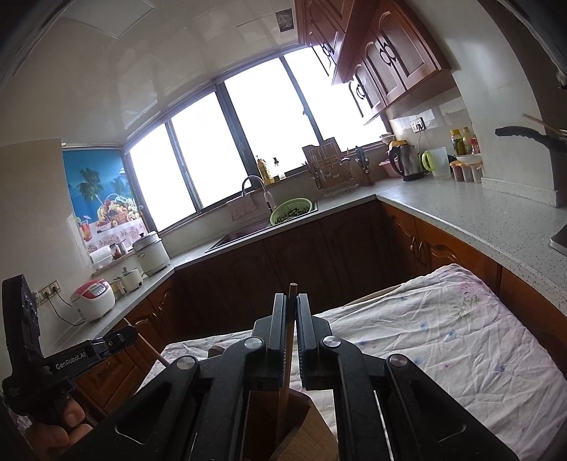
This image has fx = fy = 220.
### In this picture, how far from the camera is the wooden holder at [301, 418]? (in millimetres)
About 122 mm from the camera.

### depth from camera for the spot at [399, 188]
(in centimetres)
Close to 102.0 cm.

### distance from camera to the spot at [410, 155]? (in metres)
I'd estimate 1.078 m.

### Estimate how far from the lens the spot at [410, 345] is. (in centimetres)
I'd say 26.9 cm.

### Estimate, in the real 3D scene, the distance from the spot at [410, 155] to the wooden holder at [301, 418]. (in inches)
About 53.5 in.

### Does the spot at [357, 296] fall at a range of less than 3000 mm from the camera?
Yes

